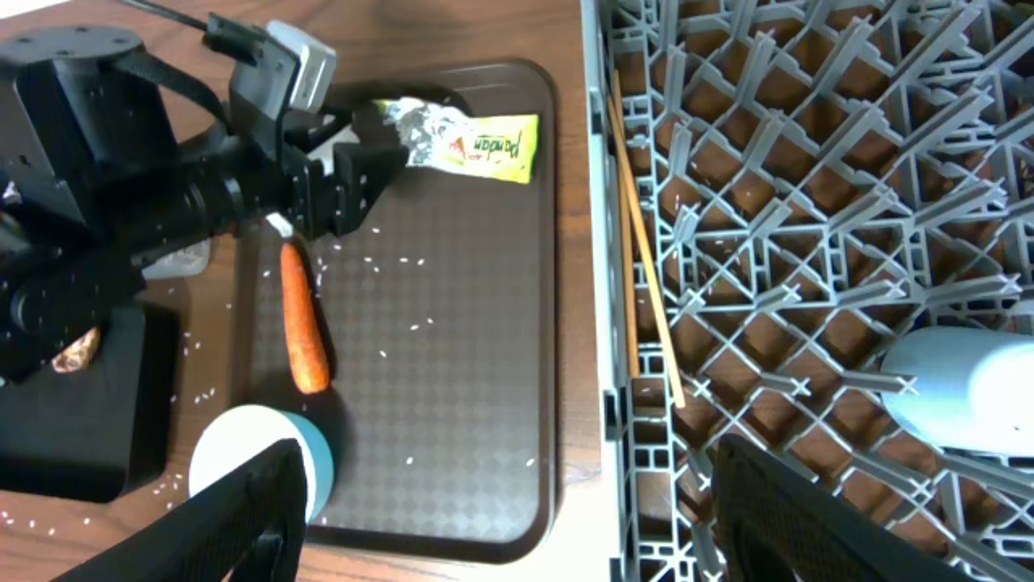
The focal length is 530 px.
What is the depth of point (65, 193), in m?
0.25
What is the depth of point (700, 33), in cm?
41.4
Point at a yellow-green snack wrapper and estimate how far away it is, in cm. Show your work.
Position in the image: (472, 146)
Endpoints: (450, 171), (458, 112)
Span in pixels = √((458 − 450)² + (171 − 112)²) = 60 px
Actual span ≈ 5.3 cm
Depth = focal length × actual span ÷ span in pixels = 530 × 5.3 ÷ 60 = 46.8 cm
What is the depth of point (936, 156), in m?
0.36
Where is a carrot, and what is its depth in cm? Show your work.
Position in the image: (311, 369)
Endpoints: (281, 250), (315, 392)
Span in pixels = √((315 − 281)² + (392 − 250)²) = 146 px
Actual span ≈ 13.2 cm
Depth = focal length × actual span ÷ span in pixels = 530 × 13.2 ÷ 146 = 47.9 cm
